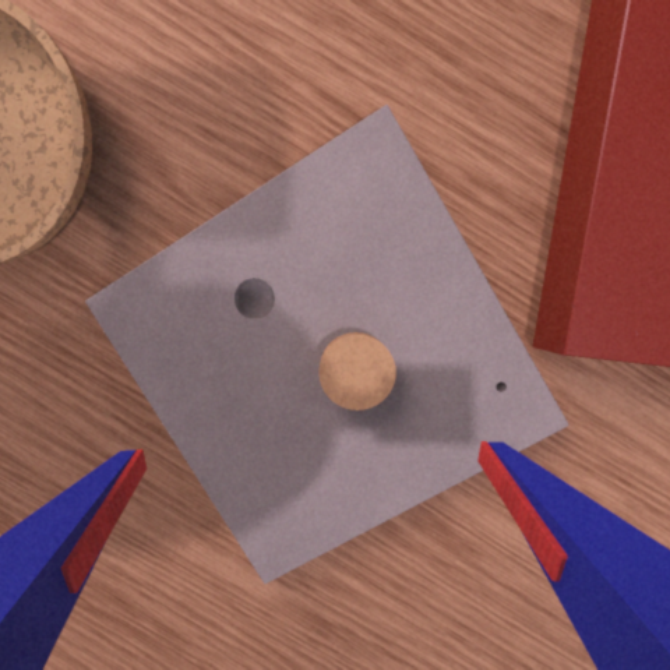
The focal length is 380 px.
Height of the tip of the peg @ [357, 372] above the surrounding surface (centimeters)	0.9
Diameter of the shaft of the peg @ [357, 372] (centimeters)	2.9
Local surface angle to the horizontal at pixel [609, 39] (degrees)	90
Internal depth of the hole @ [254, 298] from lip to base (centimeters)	0.6
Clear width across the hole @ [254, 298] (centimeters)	1.6
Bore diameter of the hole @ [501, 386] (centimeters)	0.4
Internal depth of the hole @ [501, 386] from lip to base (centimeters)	0.7
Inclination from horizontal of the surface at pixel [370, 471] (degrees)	0
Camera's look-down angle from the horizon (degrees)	84
